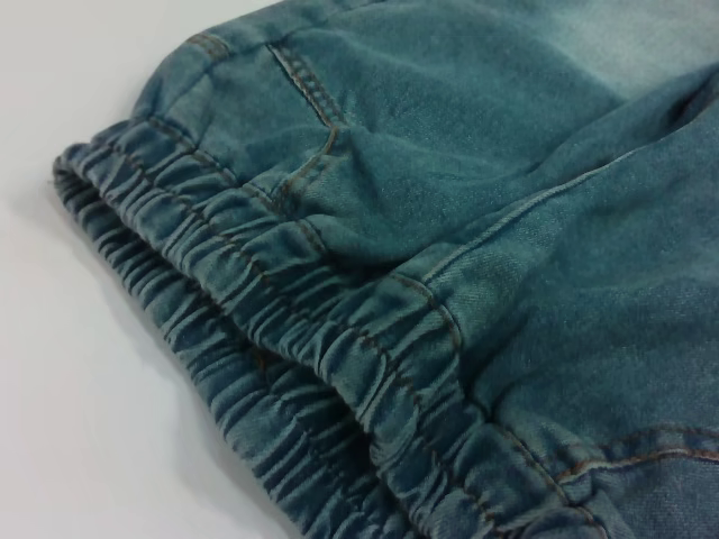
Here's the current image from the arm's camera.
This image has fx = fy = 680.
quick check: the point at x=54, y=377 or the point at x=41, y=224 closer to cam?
point at x=54, y=377
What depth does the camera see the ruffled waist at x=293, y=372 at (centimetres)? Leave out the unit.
22.0
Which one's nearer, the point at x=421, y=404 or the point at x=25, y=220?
point at x=421, y=404
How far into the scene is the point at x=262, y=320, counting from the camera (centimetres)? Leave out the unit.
22.2
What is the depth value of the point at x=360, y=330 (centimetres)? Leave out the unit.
21.5
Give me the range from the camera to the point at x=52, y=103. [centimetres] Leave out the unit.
28.5
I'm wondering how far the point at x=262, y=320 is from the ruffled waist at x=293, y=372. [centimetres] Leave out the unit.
2.0
